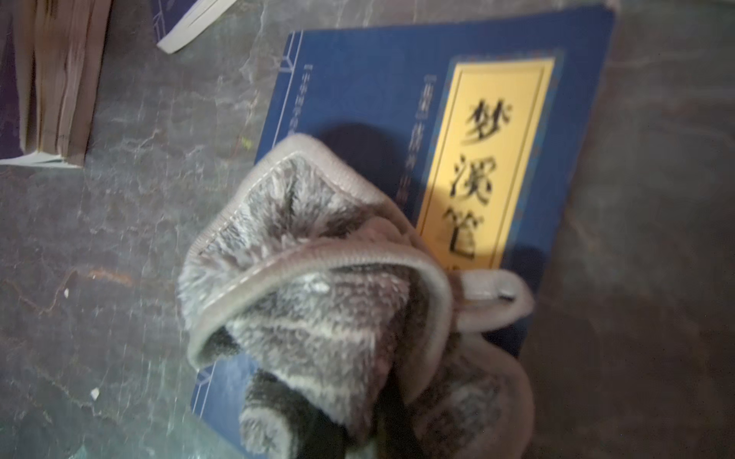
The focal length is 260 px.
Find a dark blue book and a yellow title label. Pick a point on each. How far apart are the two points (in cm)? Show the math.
Dark blue book: pixel (450, 109), depth ≈ 9.7 cm
Yellow title label: pixel (496, 96), depth ≈ 8.9 cm
Difference across the image ≈ 1.3 cm
Depth difference = 9.7 − 8.9 = 0.8 cm
Straight-line distance = √(difference across the image² + depth difference²) = √(1.3² + 0.8²) = 1.5 cm
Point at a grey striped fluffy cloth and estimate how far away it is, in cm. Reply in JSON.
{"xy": [315, 284], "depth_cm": 6.6}
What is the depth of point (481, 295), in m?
0.082
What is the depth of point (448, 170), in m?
0.094
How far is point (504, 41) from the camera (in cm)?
9.0
